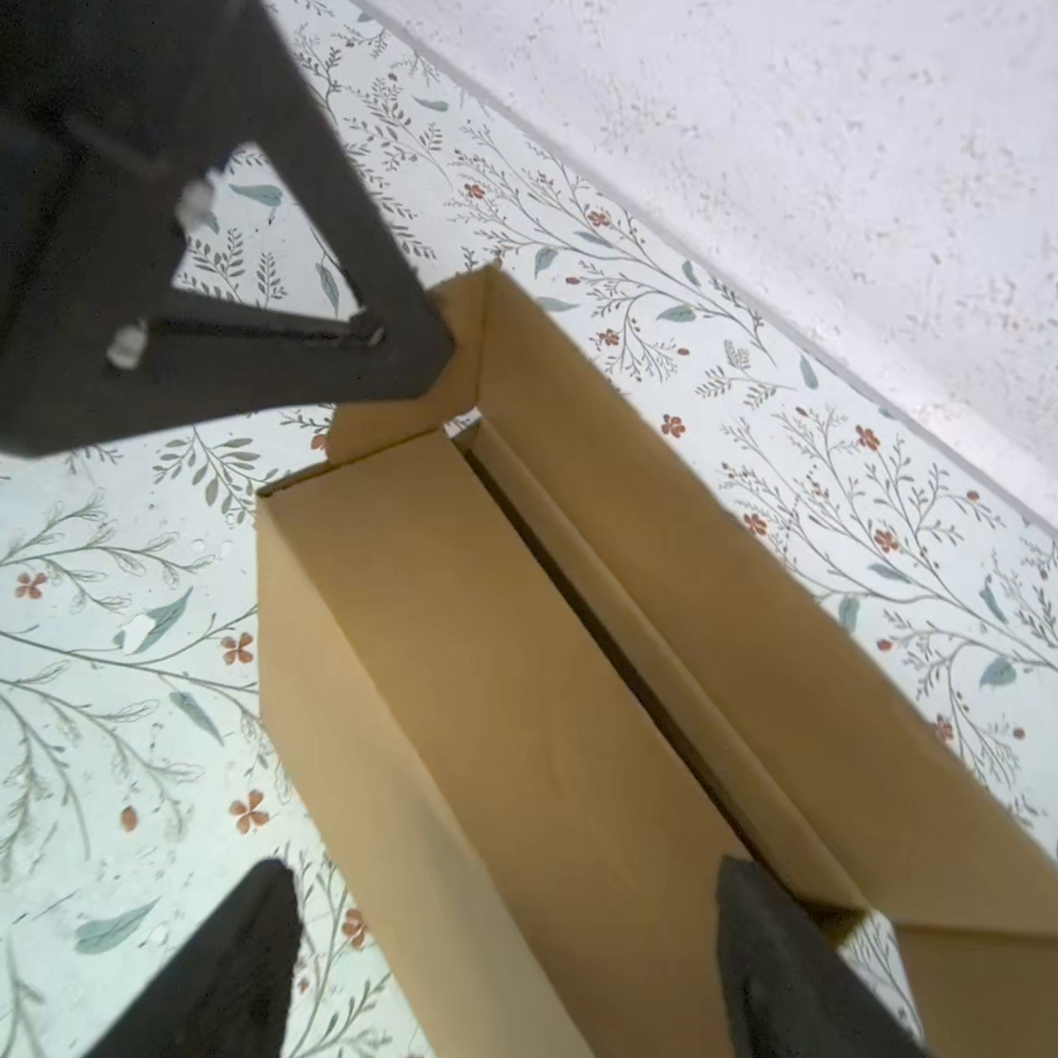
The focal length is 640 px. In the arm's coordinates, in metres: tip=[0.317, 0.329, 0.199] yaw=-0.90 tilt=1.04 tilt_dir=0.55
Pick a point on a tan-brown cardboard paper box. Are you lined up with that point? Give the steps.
Tan-brown cardboard paper box: at (525, 827)
Where the gripper would land if lowered straight down: (414, 945)
Offset right in the picture ≈ 0.007 m
Offset up in the picture ≈ 0.014 m
Picture right, in the arm's axes = (cos(yaw), sin(yaw)) = (cos(-0.90), sin(-0.90)) = (0.622, -0.783)
Picture up, in the arm's axes = (-sin(yaw), cos(yaw)) = (0.783, 0.622)
Move = offset right * picture right + offset up * picture up = 0.007 * (0.622, -0.783) + 0.014 * (0.783, 0.622) = (0.015, 0.003) m
New position = tip + move = (0.317, 0.329) + (0.015, 0.003) = (0.332, 0.332) m
Length of the move = sqrt(0.015^2 + 0.003^2) = 0.015 m
Lined up (within 0.02 m)? 0.015 < 0.02, so yes
